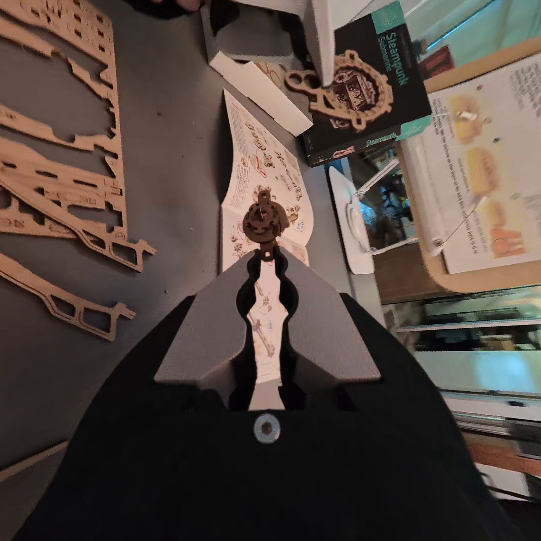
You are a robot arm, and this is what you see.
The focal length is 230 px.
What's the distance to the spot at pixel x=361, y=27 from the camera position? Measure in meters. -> 0.343 m.
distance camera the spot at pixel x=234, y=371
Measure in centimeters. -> 7.0 cm.
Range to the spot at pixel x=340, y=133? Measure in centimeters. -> 34.0 cm.
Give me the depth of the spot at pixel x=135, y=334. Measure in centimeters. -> 13.2 cm.
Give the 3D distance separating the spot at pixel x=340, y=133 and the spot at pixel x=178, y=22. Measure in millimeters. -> 230 mm.
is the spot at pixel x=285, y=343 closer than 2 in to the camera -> No.
